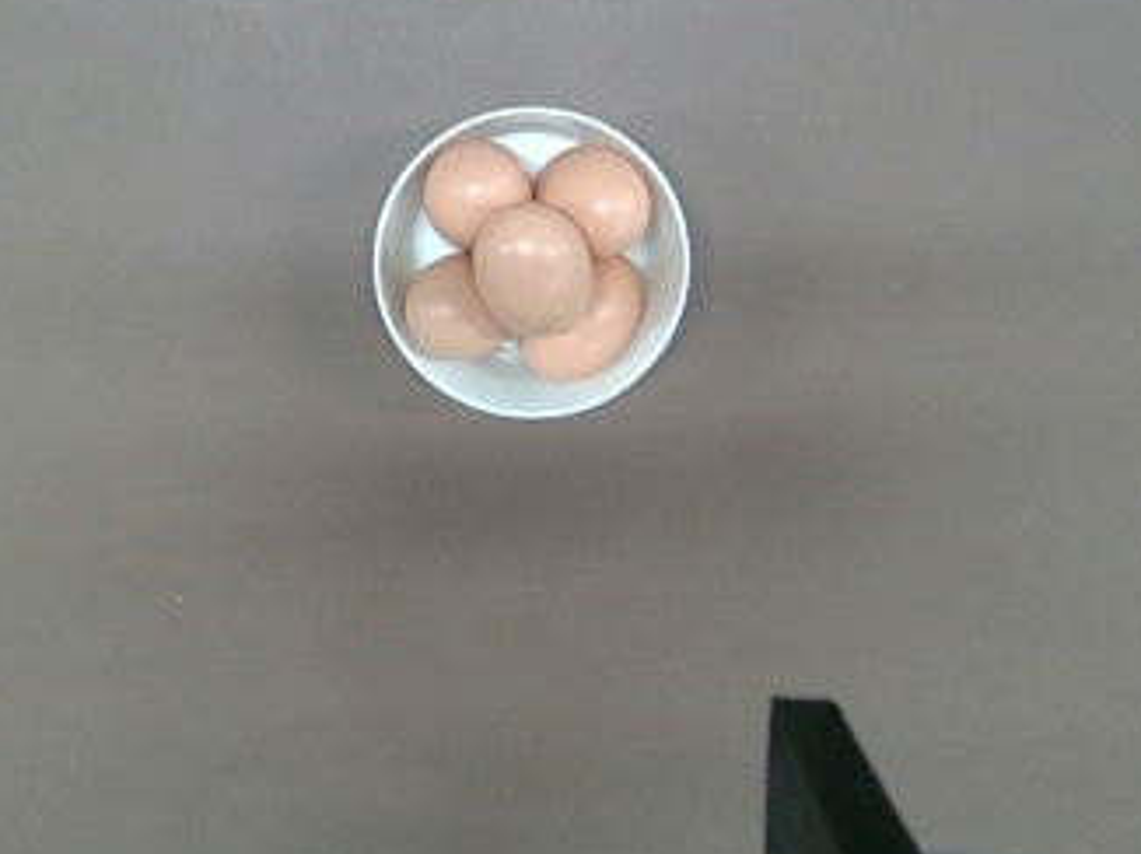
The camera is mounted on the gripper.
(1) Next, the distance between the topmost egg at (x=474, y=176) and the small oval orange-brown egg at (x=575, y=351). Measure in meters. Reply in plain English.
Solution: The Euclidean distance from the topmost egg at (x=474, y=176) to the small oval orange-brown egg at (x=575, y=351) measures 0.078 meters.
(2) How wide does the hand have to open to take the white bowl? Measure in meters. Reply in plain English.
Solution: The span of the white bowl from edge to edge is 0.120 meters.
(3) What's the depth to the topmost egg at (x=474, y=176)? Measure in meters. Reply in plain English.
Solution: The topmost egg at (x=474, y=176) has a depth from the camera of 0.505 meters.
